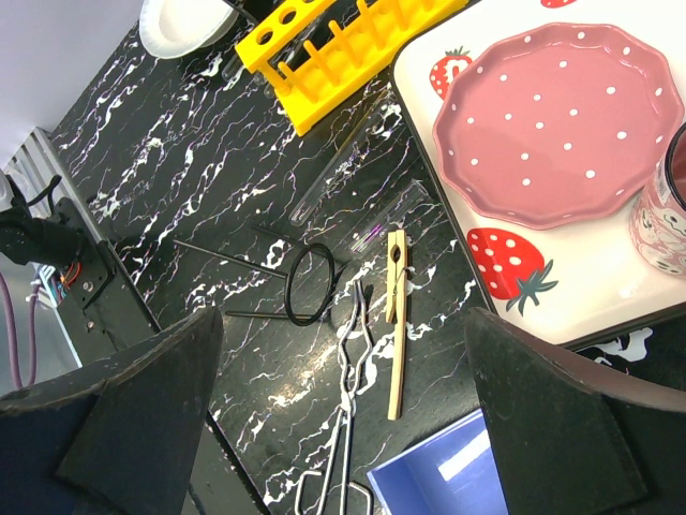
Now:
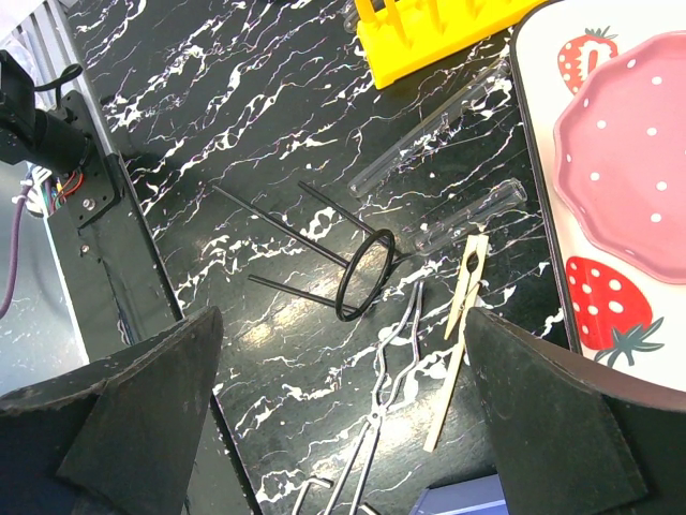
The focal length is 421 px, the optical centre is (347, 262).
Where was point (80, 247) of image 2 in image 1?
[87, 324]
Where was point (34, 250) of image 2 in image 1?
[50, 337]
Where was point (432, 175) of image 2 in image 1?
[354, 193]
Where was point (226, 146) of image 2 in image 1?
[191, 211]
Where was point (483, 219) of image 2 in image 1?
[400, 217]
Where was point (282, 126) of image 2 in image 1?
[232, 184]
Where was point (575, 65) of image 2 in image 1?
[444, 81]
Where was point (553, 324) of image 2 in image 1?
[471, 288]
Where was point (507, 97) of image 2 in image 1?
[399, 117]
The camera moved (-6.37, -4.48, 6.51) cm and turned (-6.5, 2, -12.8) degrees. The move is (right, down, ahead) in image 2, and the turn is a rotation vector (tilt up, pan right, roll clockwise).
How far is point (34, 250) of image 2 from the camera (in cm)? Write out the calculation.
Match in image 1: (50, 337)
Lens distortion: small
Without the rotation = (50, 337) rotated by (6.5, -2, 12.8) degrees = (25, 220)
Parallax in y = 220 - 250 = -30 px
Pixels from centre = 220 - 262 = -42 px
Depth = (focal length · move down - pixels from centre · move ahead) / parallax = (421 · (-4.48) - (-42) · 6.51) / (-30) = (-1886.08 - (-273.42)) / (-30) = -1612.66 / (-30) = 53.8 cm
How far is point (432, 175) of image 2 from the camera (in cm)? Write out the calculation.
Match in image 1: (354, 193)
Lens distortion: small
Without the rotation = (354, 193) rotated by (6.5, -2, 12.8) degrees = (360, 145)
Parallax in x = 360 - 432 = -72 px
Pixels from centre = 360 - 347 = 13 px
Depth = (focal length · move right - pixels from centre · move ahead) / parallax = (421 · (-6.37) - 13 · 6.51) / (-72) = (-2681.77 - 84.63) / (-72) = -2766.4 / (-72) = 38.4 cm
